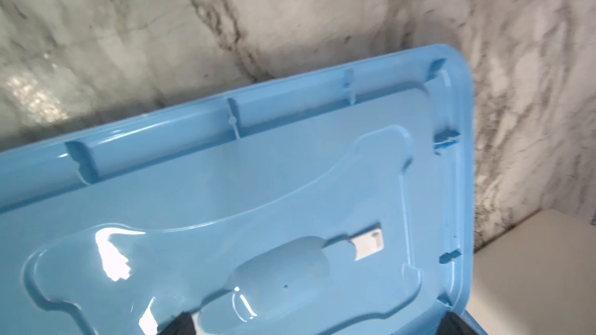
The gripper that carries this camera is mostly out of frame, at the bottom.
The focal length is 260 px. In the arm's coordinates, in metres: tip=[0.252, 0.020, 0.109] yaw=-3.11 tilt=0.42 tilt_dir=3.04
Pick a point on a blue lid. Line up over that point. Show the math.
Blue lid: at (269, 207)
Where the gripper would land: (255, 198)
Gap right in the image ≈ 0.008 m
Gap up in the image ≈ -0.008 m
Image right, in the arm's axes = (cos(yaw), sin(yaw)) = (cos(-3.11), sin(-3.11)) = (-1.000, -0.032)
Image up, in the arm's axes = (-sin(yaw), cos(yaw)) = (0.032, -1.000)
Move = gap right * image right + gap up * image up = 0.008 * (-1.000, -0.032) + (-0.008) * (0.032, -1.000) = (-0.008, 0.008) m
Goal = tip + move = (0.252, 0.020) + (-0.008, 0.008) = (0.244, 0.028) m
Length of the move = sqrt((-0.008)^2 + 0.008^2) = 0.011 m
Lined up before moving (within 0.02 m)? 0.011 < 0.02, so yes
